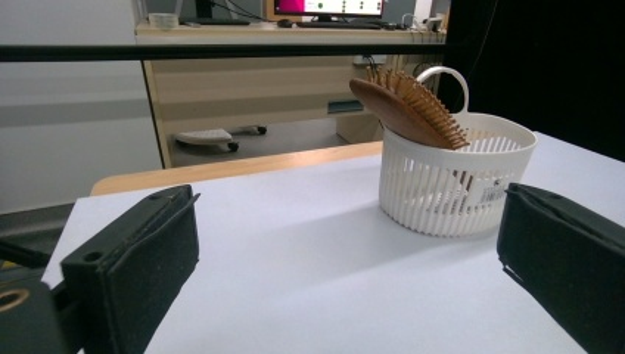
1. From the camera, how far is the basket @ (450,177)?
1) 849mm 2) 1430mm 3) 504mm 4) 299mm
4) 299mm
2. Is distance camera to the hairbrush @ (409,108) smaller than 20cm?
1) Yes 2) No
2) No
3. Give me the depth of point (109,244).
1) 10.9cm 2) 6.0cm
2) 6.0cm
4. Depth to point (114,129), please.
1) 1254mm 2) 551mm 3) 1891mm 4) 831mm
1) 1254mm
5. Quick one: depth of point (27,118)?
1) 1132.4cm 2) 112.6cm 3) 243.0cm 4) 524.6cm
2) 112.6cm
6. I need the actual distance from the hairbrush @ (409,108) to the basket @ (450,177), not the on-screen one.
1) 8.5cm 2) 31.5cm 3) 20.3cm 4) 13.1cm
1) 8.5cm
